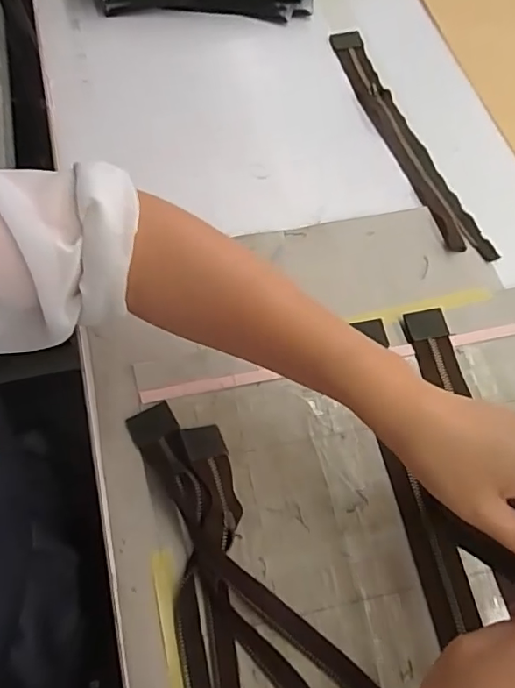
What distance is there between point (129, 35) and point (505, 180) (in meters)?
0.438

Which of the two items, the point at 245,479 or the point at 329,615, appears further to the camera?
the point at 245,479

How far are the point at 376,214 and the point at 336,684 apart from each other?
38.7cm

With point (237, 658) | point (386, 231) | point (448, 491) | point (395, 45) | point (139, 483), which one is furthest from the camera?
point (395, 45)

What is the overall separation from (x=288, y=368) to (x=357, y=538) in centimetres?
14.5

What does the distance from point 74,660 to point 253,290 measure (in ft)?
1.075

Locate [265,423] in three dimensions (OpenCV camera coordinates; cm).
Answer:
(0.6, 6.4, 41.3)

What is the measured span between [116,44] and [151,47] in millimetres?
39

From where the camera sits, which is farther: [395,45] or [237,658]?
[395,45]

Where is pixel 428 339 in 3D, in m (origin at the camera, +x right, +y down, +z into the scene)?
(0.144, -0.002, 0.446)

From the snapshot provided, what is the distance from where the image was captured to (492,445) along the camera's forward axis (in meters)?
0.278

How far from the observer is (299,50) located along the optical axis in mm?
605

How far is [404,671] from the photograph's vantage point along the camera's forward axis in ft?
1.120

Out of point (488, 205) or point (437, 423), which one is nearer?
point (437, 423)

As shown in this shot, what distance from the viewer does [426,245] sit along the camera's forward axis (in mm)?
492

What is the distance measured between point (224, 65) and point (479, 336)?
1.319ft

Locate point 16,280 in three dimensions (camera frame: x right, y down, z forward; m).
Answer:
(-0.137, -0.035, 0.303)

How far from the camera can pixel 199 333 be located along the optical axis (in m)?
0.349

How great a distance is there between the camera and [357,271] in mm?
477

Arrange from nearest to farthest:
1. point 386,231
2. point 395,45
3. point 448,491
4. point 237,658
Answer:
1. point 448,491
2. point 237,658
3. point 386,231
4. point 395,45

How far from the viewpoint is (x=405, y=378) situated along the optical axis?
0.301m

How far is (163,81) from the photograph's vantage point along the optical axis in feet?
1.928

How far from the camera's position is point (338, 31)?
620mm
